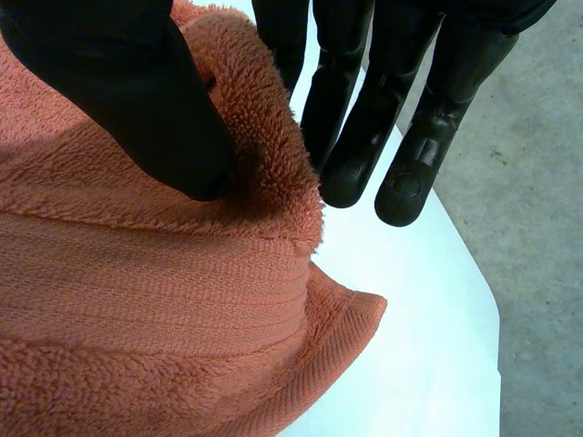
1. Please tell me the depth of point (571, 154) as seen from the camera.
Around 0.50m
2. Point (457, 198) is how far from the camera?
Around 0.59m
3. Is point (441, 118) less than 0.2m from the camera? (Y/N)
Y
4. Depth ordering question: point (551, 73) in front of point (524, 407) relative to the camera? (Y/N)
Y
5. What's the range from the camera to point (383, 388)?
Around 0.27m
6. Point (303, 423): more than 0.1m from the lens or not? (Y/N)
Y
